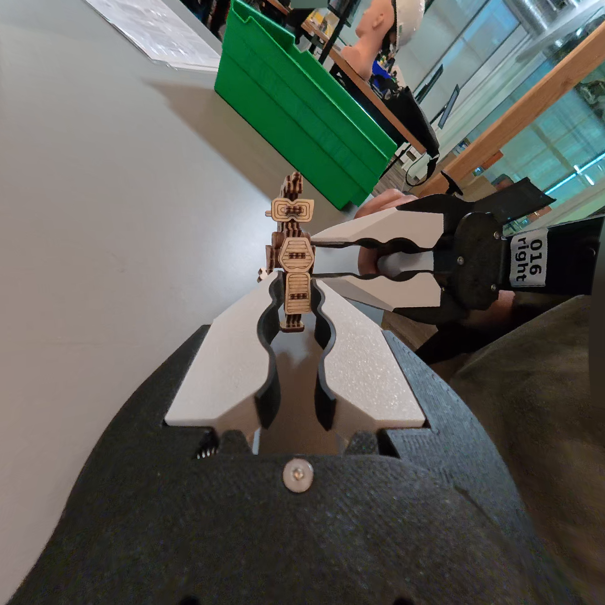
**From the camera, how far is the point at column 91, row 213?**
Roughly 0.168 m

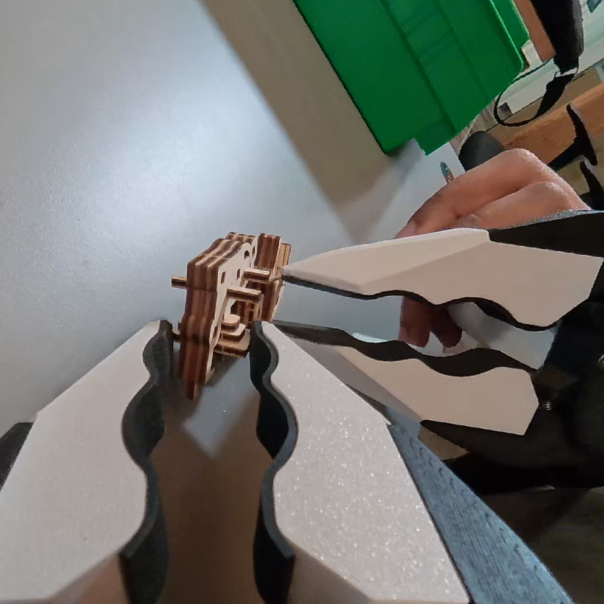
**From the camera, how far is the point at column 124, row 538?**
Roughly 0.063 m

